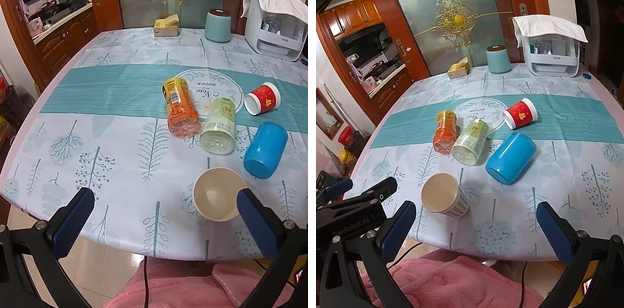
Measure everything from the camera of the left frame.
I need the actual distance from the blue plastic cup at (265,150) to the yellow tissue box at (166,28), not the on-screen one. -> Roughly 653 mm in a straight line.
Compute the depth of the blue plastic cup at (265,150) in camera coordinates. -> 269 mm from the camera.
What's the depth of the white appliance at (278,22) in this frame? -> Around 462 mm.
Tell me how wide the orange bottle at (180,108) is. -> My estimate is 57 mm.
